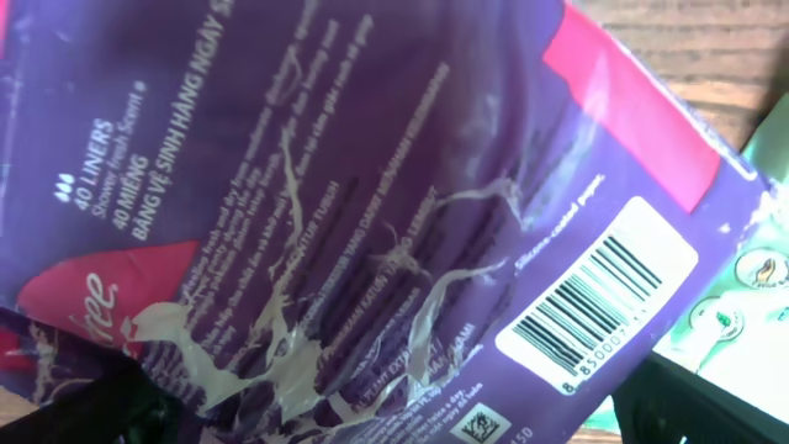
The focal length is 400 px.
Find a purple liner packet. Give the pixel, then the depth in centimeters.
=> (369,185), 5.9cm
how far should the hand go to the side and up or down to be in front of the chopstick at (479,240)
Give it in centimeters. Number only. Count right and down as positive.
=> not visible
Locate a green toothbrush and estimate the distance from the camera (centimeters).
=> not in frame
